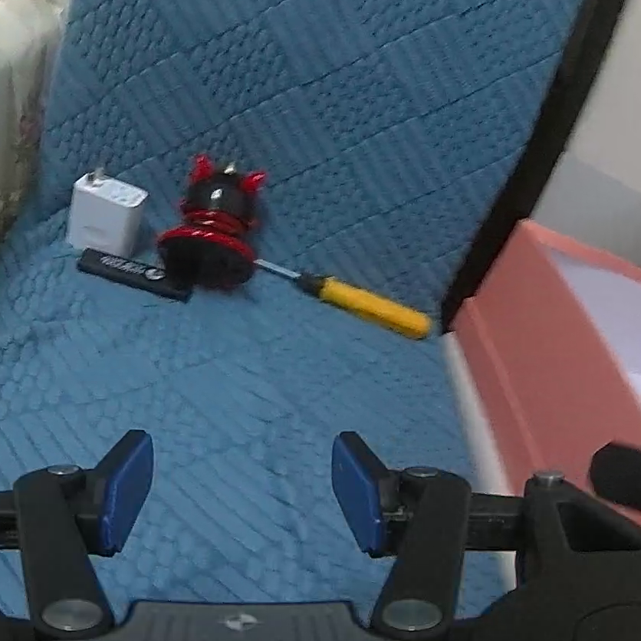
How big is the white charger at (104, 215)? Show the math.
Physical size ≈ 5.5 cm
Edge pixels: (97, 249), (113, 178)
Size in the image = sqrt((113 - 97)^2 + (249 - 178)^2) = 73 px
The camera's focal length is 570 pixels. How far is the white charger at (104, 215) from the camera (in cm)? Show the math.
Distance from the camera = focal length * physical size / size in the image = 570 * 5.5 / 73 = 42.9 cm
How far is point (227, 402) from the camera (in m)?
0.356
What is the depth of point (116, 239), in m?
0.417
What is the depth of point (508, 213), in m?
0.437
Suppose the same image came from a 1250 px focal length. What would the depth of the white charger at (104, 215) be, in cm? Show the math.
Distance from the camera = focal length * physical size / size in the image = 1250 * 5.5 / 73 = 94.2 cm
